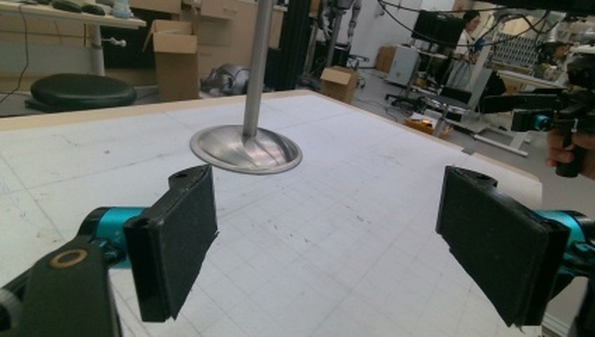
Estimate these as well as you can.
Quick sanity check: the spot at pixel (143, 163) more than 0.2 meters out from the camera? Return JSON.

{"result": true}

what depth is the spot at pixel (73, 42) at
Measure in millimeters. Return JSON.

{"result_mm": 1723}

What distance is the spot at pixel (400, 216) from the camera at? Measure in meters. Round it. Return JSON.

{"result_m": 0.33}

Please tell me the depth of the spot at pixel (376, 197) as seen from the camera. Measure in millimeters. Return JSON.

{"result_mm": 357}

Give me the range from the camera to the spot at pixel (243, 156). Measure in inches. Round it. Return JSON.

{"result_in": 15}

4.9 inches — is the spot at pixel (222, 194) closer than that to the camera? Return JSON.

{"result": false}

